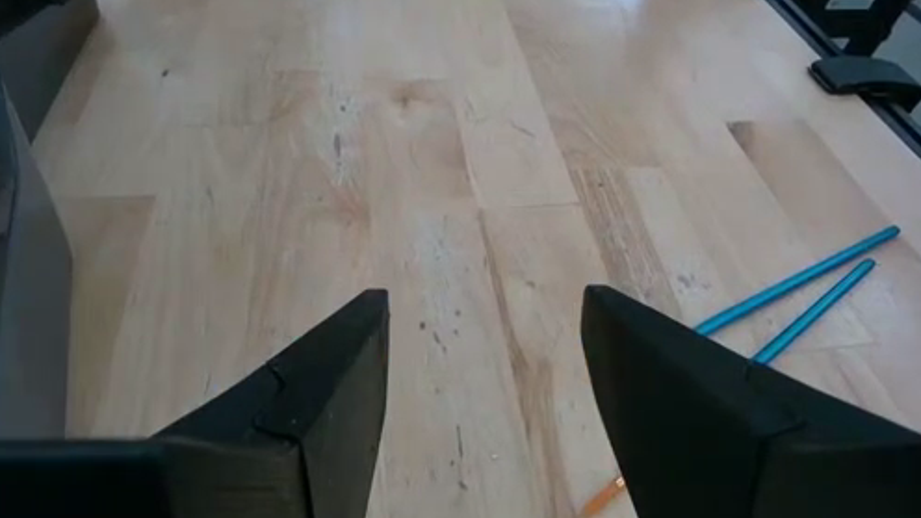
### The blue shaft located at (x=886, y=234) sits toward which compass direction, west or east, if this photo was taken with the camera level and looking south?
West.

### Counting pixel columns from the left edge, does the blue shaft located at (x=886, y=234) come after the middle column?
Yes.

